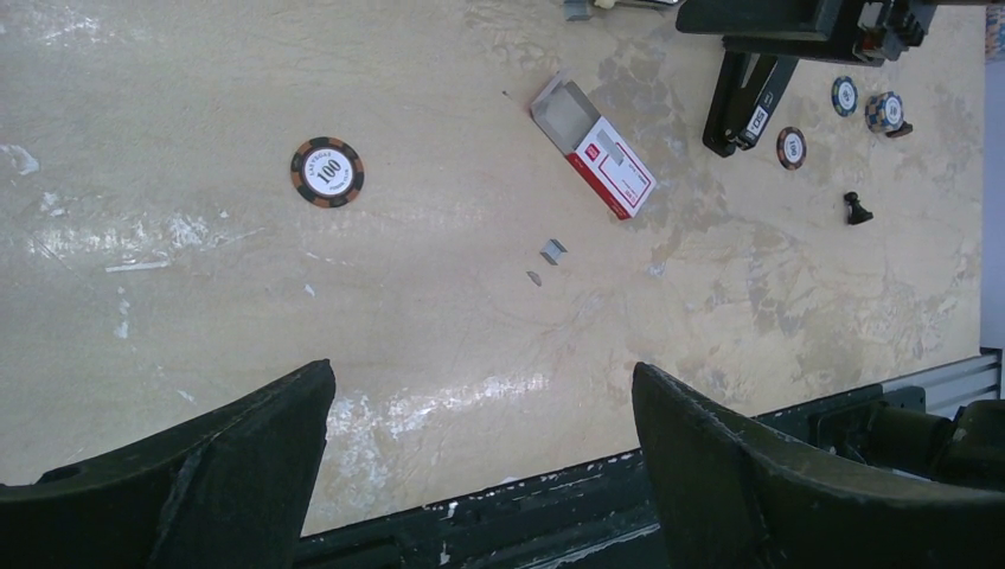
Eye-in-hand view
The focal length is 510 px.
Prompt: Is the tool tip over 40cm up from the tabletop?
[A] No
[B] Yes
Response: [A]

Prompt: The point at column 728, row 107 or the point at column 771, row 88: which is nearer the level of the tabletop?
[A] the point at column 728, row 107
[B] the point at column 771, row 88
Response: [A]

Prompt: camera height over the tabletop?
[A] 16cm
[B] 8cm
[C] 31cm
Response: [C]

